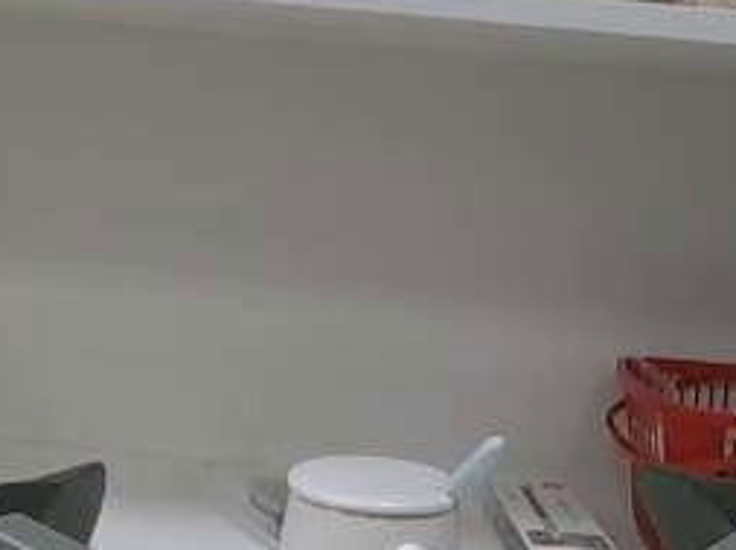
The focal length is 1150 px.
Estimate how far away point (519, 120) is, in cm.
84.0
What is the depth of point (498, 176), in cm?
84.4
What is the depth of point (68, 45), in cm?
84.9
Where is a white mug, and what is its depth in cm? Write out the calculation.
Location: (365, 519)
Endpoints: (283, 520), (458, 520)
Apparent size = 458 - 283 = 175 px
True size ≈ 8.0 cm
Distance = focal length · true size / apparent size = 1150 · 8.0 / 175 = 52.6 cm
